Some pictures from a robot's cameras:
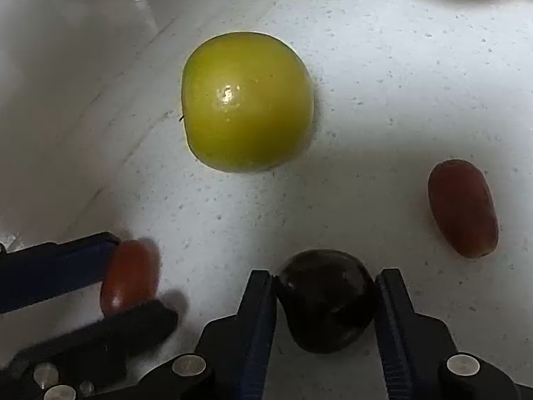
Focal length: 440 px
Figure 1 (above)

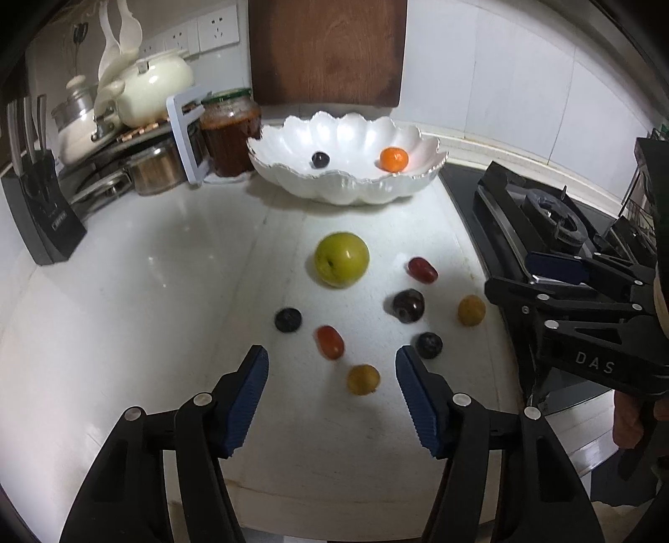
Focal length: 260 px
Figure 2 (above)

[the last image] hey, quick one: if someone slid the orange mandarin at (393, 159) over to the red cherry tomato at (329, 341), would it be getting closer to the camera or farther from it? closer
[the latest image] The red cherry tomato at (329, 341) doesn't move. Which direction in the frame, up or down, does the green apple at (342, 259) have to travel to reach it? down
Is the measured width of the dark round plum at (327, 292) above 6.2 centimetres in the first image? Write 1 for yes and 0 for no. 0
